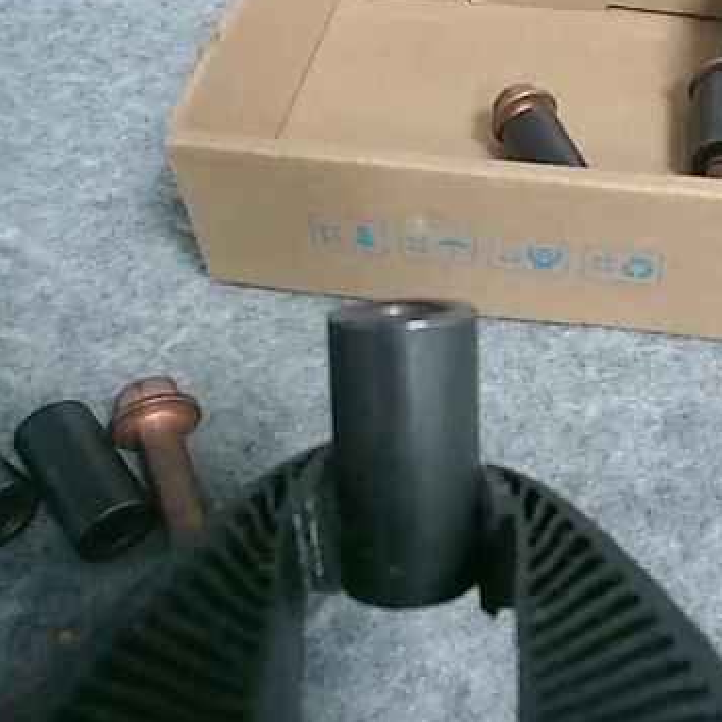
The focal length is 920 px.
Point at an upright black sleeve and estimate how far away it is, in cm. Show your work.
Pixel: (402, 435)
Endpoints: (334, 456), (480, 452)
Size in the image = sqrt((480 - 334)^2 + (456 - 452)^2) = 146 px
Physical size ≈ 1.9 cm
Distance = focal length * physical size / size in the image = 920 * 1.9 / 146 = 12.0 cm
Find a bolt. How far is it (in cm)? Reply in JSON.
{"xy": [158, 435], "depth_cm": 20.5}
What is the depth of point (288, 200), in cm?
21.9
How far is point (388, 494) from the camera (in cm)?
11.7
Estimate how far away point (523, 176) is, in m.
0.203
